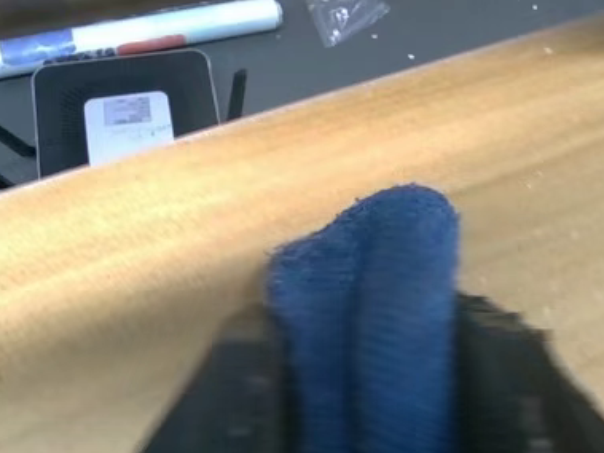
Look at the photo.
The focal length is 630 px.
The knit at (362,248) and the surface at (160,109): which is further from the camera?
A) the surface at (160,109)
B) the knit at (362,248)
A
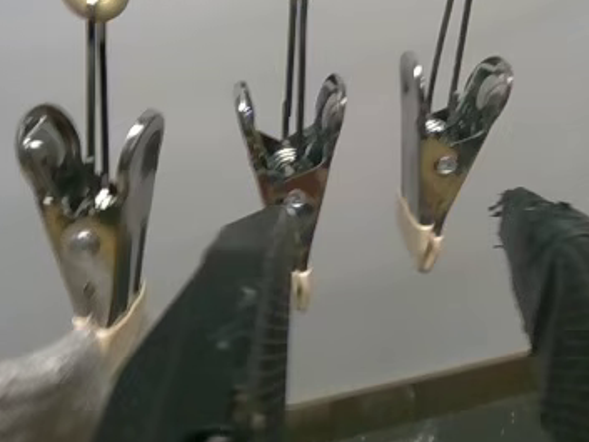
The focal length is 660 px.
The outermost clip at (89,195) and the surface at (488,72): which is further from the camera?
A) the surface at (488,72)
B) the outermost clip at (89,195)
A
